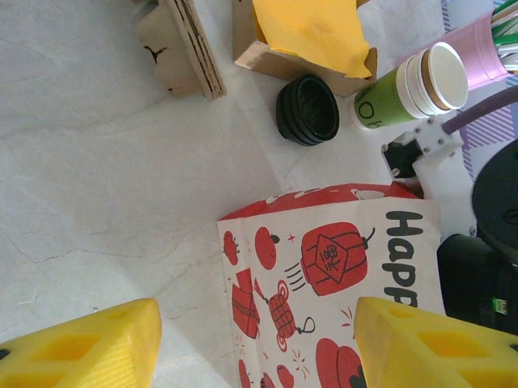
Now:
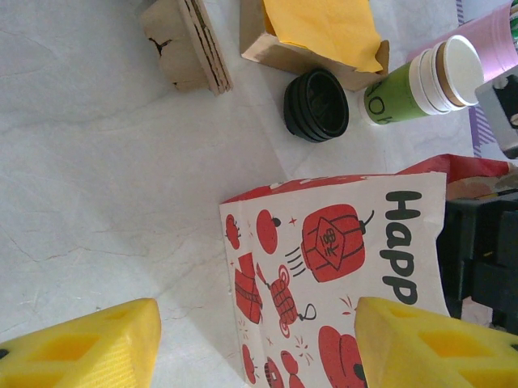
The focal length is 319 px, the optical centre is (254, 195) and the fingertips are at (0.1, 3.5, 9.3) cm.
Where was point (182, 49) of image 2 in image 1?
[176, 56]
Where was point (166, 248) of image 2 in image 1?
[162, 249]
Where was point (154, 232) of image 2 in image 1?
[151, 233]
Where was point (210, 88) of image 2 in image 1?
[204, 94]
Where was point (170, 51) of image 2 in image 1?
[165, 58]
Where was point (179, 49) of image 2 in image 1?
[173, 57]
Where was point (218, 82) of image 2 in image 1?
[212, 87]
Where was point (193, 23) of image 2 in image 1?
[187, 31]
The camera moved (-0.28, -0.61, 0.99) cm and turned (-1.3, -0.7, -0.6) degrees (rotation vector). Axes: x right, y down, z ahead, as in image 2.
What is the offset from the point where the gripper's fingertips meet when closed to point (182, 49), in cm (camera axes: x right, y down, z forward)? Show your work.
Match in image 1: (176, 56)
Lens distortion: small
Without the rotation = (176, 56) rotated by (1.3, 0.7, 0.6) degrees = (181, 47)
Disparity in y = 47 - 49 = -2 px, too small to triangulate
Depth by eye: about 28.0 cm
Right of the camera = (x - centre x) * depth / focal length = (182 - 254) * 28.0 / 319 = -6.3 cm
Down from the camera = (y - centre y) * depth / focal length = (49 - 195) * 28.0 / 319 = -12.8 cm
Offset = (right, down, depth) - fingertips = (-6.3, -12.8, 28.0) - (0.1, 3.5, 9.3) = (-6.4, -16.3, 18.7) cm
Between the fingers? no
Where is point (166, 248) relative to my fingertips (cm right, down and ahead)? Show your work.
Match in image 1: (162, 249)
Lens distortion: small
Without the rotation = (162, 249) rotated by (1.3, 0.7, 0.6) degrees = (166, 240)
Disparity in y = 240 - 248 = -8 px, too small to triangulate
Depth by eye: about 33.0 cm
Right of the camera = (x - centre x) * depth / focal length = (166 - 254) * 33.0 / 319 = -9.1 cm
Down from the camera = (y - centre y) * depth / focal length = (248 - 195) * 33.0 / 319 = 5.5 cm
Offset = (right, down, depth) - fingertips = (-9.1, 5.5, 33.0) - (0.1, 3.5, 9.3) = (-9.2, 2.0, 23.7) cm
Between the fingers? no
